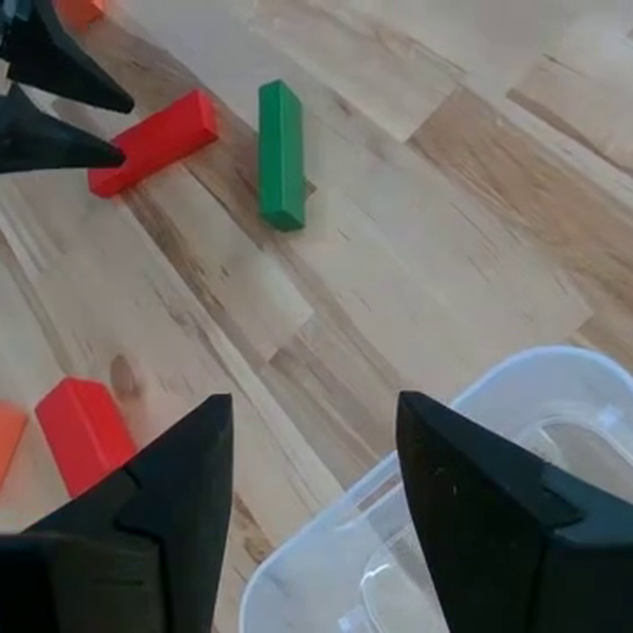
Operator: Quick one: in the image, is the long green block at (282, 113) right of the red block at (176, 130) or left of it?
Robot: right
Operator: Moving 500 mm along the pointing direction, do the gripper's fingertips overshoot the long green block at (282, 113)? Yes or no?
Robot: yes
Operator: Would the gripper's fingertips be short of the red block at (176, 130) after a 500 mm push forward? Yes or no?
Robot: no
